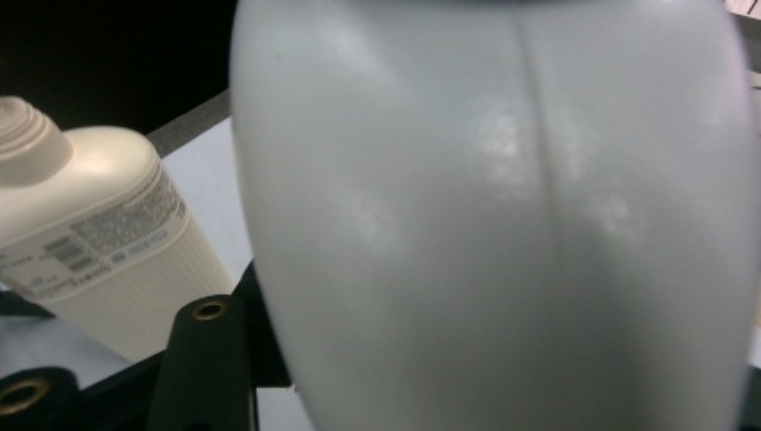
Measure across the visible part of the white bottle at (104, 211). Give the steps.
Physical size ≈ 10.9 cm
Edge pixels: (48, 307), (146, 142)
Size in the image = √((146 - 48)² + (307 - 142)²) = 192 px
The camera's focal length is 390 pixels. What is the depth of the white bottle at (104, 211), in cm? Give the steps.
Depth = focal length × physical size / size in the image = 390 × 10.9 / 192 = 22.1 cm
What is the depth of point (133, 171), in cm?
20.3
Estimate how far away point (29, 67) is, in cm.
102.7
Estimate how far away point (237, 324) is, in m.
0.071
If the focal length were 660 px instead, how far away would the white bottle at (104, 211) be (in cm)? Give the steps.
Depth = focal length × physical size / size in the image = 660 × 10.9 / 192 = 37.5 cm
